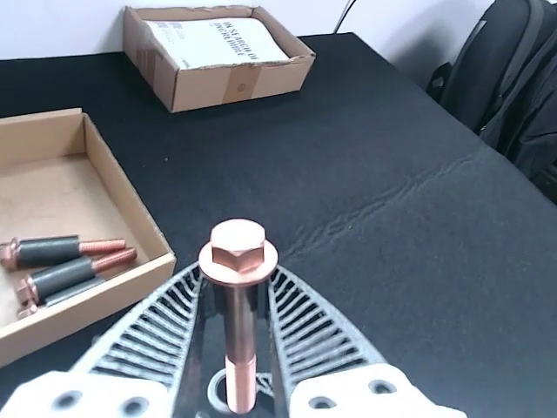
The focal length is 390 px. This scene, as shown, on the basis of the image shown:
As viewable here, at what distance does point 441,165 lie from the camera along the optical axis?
487 mm

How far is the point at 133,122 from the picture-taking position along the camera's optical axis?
352 mm

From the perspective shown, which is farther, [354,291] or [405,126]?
[405,126]

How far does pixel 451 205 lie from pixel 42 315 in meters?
0.41

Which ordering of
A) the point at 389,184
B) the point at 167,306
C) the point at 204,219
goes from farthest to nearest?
the point at 389,184, the point at 204,219, the point at 167,306

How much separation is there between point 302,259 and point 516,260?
0.840 feet

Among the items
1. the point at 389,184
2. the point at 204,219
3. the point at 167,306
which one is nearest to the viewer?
the point at 167,306

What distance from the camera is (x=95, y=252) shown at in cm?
25.3

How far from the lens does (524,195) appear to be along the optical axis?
50.8cm

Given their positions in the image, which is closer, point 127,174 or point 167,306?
point 167,306

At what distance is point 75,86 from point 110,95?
0.03 metres

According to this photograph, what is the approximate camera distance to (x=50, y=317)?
192 mm

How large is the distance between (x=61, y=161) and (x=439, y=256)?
0.34 meters

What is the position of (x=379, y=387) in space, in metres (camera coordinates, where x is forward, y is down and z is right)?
(0.073, 0.034, 0.020)

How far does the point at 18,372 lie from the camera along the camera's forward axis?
0.704 ft

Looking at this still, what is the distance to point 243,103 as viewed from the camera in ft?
1.40

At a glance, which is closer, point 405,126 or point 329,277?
point 329,277

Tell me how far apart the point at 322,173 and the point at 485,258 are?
0.19 metres

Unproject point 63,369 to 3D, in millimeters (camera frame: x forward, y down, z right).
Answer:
(220, 92, -114)

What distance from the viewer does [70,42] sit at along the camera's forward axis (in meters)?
0.38

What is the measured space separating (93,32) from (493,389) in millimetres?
471

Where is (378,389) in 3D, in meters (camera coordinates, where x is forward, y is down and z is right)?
(0.073, 0.034, 0.020)

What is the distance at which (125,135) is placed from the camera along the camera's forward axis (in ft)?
1.11
